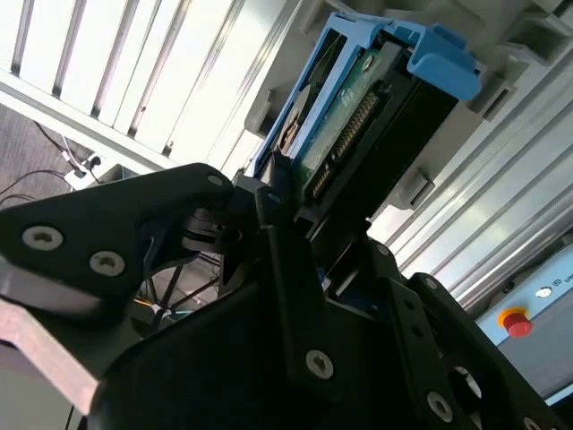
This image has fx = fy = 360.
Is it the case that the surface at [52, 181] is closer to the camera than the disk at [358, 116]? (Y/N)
N
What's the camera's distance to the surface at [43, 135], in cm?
126.8 cm
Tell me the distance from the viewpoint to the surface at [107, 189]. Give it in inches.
3.4 in
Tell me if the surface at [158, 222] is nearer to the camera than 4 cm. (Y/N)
N
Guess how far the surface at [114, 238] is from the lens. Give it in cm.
7.5 cm
